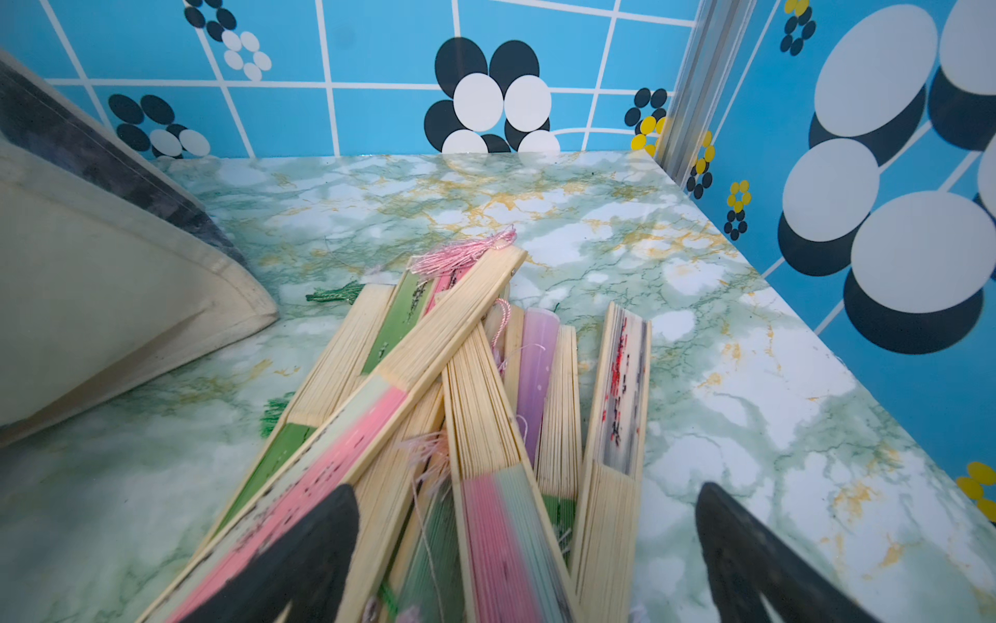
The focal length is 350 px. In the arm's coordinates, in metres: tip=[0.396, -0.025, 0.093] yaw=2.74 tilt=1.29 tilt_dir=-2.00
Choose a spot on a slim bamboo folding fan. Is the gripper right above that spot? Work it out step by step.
Slim bamboo folding fan: pixel (603, 552)
Spot straight below the gripper: (507, 551)
Error right in the picture ~ 0.043 m
Error up in the picture ~ 0.007 m
Picture right, in the arm's axes = (cos(yaw), sin(yaw)) = (cos(2.74), sin(2.74)) = (-0.920, 0.391)
Picture up, in the arm's axes = (-sin(yaw), cos(yaw)) = (-0.391, -0.920)
Move = error right * picture right + error up * picture up = 0.043 * (-0.920, 0.391) + 0.007 * (-0.391, -0.920) = (-0.042, 0.010) m
New position = tip + move = (0.396, -0.025) + (-0.042, 0.010) = (0.354, -0.015) m
Distance to move = sqrt((-0.042)**2 + 0.010**2) = 0.043 m
Lined up (within 0.02 m)? 0.043 >= 0.02, so no
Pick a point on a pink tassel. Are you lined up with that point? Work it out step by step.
Pink tassel: pixel (454, 256)
Spot straight below the gripper: (507, 551)
Error right in the picture ~ -0.042 m
Error up in the picture ~ 0.176 m
Picture right, in the arm's axes = (cos(yaw), sin(yaw)) = (cos(2.74), sin(2.74)) = (-0.920, 0.391)
Picture up, in the arm's axes = (-sin(yaw), cos(yaw)) = (-0.391, -0.920)
Move = error right * picture right + error up * picture up = -0.042 * (-0.920, 0.391) + 0.176 * (-0.391, -0.920) = (-0.030, -0.178) m
New position = tip + move = (0.396, -0.025) + (-0.030, -0.178) = (0.366, -0.203) m
Distance to move = sqrt((-0.030)**2 + (-0.178)**2) = 0.181 m
Lined up (within 0.02 m)? 0.181 >= 0.02, so no
